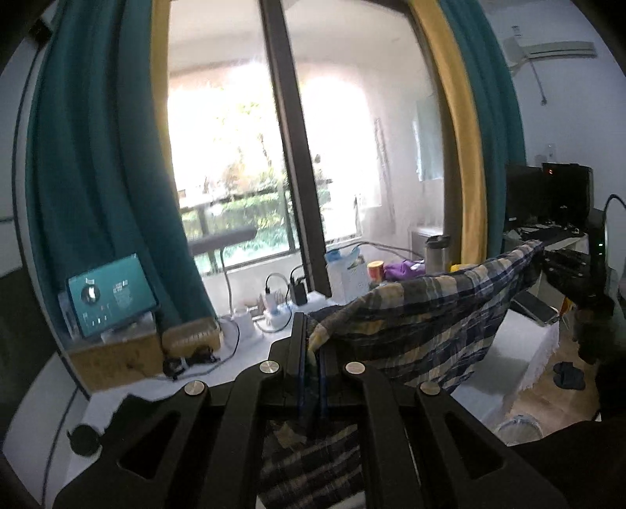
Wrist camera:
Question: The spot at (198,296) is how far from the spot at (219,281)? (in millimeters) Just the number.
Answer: 131

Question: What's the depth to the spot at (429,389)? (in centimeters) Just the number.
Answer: 6.2

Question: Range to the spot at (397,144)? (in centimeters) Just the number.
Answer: 82.7

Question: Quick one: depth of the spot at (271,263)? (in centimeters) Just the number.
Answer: 79.4

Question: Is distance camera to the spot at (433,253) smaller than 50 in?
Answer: yes

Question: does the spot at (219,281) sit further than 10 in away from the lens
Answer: yes

